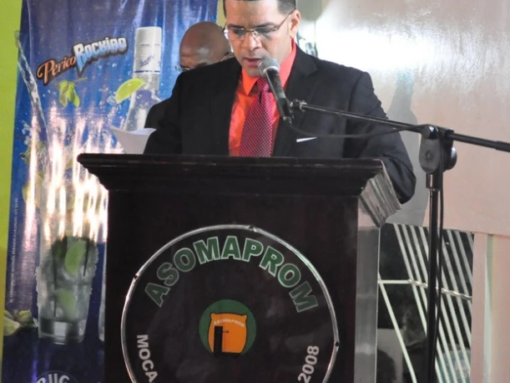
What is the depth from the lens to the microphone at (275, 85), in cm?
478.4
